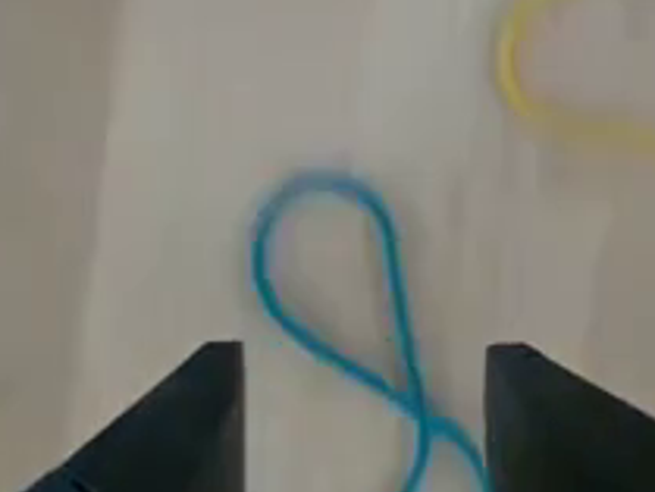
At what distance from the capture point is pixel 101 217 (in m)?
0.20

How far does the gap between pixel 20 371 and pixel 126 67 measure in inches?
2.52

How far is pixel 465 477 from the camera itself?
188 mm

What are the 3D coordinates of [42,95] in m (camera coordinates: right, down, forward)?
(-0.056, -0.030, 0.195)

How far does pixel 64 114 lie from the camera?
0.20 m

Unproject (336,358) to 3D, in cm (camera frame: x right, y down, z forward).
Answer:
(0.1, 2.1, 19.0)

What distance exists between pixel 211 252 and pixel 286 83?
0.114 ft

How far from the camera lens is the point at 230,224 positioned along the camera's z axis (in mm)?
191

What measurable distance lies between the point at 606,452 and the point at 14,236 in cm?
14.5

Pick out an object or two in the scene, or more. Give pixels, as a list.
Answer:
- blue band [355, 365]

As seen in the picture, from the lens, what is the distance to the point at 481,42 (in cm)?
18.2

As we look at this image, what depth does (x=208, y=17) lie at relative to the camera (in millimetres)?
189

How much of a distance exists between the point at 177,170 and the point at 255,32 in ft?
0.10

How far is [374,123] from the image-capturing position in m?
0.19

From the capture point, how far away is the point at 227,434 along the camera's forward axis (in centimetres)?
8.6

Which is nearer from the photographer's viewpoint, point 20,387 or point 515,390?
point 515,390

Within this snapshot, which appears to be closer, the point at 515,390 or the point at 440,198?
the point at 515,390
